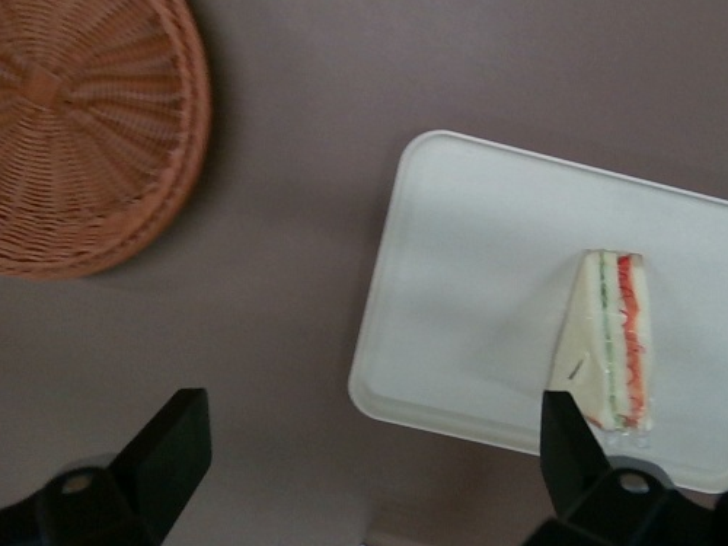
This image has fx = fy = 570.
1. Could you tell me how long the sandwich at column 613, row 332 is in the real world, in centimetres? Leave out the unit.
14.4
